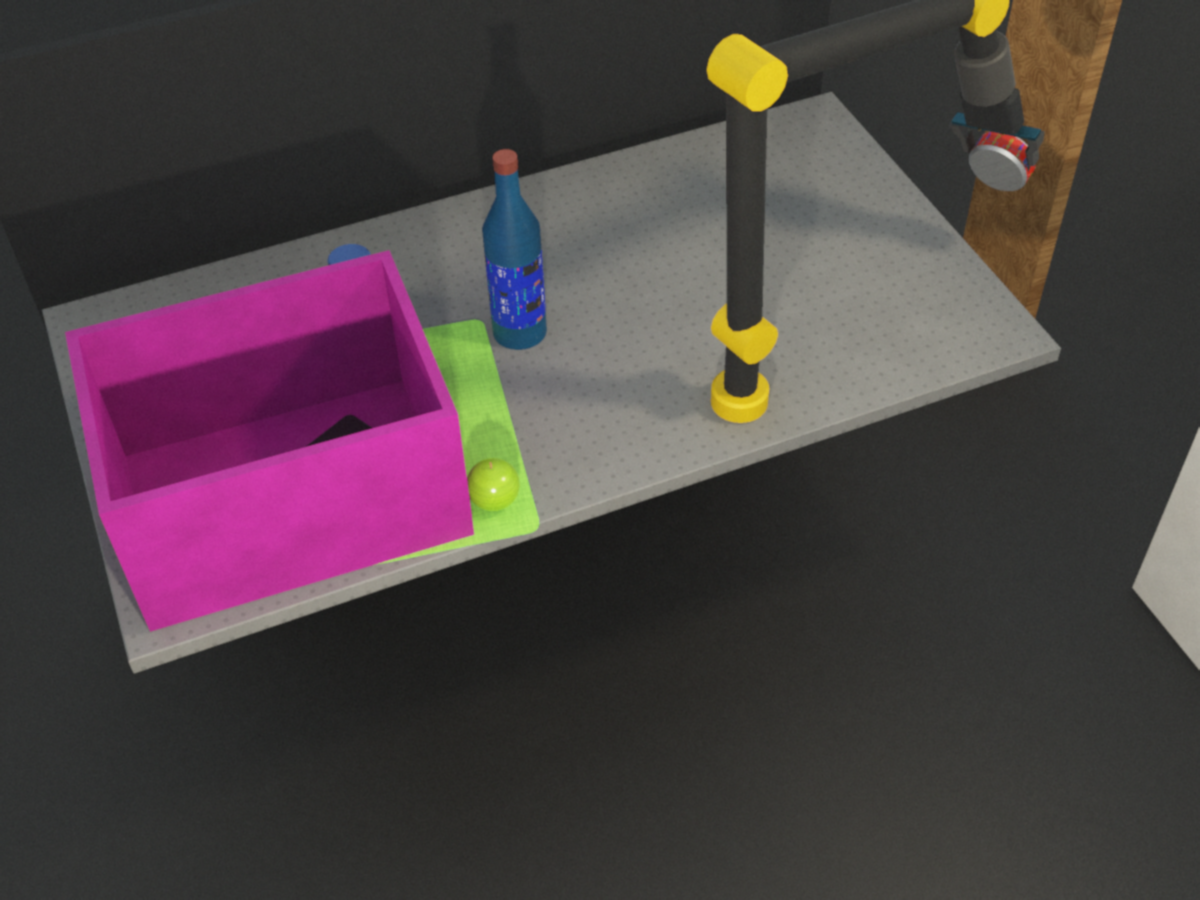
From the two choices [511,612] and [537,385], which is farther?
[511,612]

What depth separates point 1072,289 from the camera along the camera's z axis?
9.846ft

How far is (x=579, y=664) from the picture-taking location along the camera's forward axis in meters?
2.434

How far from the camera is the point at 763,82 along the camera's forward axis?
1551 mm

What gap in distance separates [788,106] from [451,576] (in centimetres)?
96.8

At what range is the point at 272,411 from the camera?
6.457 feet

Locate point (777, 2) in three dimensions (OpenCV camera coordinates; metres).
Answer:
(0.278, -0.701, 2.330)

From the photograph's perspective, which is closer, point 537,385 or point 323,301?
point 323,301

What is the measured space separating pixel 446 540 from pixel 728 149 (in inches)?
22.94

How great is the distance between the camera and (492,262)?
1949mm

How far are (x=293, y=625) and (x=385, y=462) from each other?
0.898 metres

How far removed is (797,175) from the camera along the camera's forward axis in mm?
2296

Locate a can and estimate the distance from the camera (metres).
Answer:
[1000,161], 1.997 metres

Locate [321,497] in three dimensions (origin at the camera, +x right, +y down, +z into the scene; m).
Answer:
(-0.317, 0.054, 1.692)

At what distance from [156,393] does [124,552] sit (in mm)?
299

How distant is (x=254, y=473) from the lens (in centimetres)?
162.7

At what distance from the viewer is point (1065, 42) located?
2523 millimetres

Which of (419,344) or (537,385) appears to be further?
(537,385)
